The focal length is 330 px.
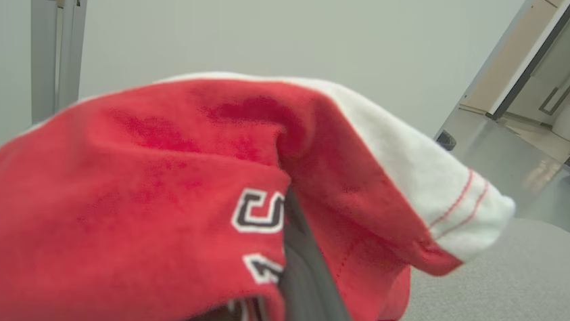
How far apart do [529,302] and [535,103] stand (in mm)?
4424

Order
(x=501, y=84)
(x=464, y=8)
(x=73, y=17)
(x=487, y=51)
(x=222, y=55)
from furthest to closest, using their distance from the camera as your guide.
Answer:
(x=501, y=84), (x=487, y=51), (x=464, y=8), (x=222, y=55), (x=73, y=17)

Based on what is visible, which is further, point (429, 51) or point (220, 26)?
point (429, 51)

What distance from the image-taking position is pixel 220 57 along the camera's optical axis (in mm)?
642

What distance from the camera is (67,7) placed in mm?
487

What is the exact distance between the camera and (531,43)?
11.541ft

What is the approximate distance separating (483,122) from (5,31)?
392.2 centimetres

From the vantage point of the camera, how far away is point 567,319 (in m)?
0.455

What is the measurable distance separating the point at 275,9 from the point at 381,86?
14.14 inches

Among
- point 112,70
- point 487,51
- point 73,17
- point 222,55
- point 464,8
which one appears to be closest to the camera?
point 73,17

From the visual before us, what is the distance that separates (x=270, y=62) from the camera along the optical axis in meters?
0.695

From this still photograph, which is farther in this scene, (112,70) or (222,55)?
(222,55)

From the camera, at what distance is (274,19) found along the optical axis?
25.37 inches

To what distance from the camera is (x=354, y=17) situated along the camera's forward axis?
28.10 inches

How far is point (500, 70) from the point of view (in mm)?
3557

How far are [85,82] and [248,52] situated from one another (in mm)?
315

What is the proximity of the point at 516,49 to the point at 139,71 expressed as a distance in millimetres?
3989

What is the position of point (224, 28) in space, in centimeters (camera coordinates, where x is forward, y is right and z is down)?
(61.3, -11.4, -25.0)

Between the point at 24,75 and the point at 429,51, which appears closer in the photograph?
the point at 24,75

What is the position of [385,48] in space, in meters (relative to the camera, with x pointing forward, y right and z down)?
(0.794, 0.234, -0.262)

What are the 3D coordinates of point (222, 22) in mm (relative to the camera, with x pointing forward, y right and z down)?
(604, -117, -260)

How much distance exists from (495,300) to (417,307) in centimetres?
13.6

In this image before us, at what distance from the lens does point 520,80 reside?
3685 mm
